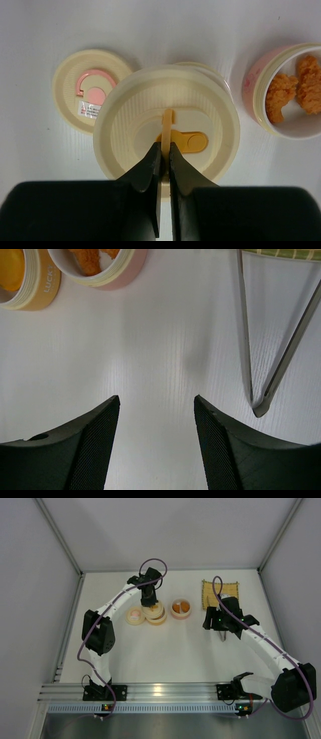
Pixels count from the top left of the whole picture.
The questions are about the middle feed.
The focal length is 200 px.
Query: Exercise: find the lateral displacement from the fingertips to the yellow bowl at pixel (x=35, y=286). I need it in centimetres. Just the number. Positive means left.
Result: 16.2
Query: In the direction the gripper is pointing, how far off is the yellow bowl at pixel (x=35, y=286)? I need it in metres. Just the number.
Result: 0.172
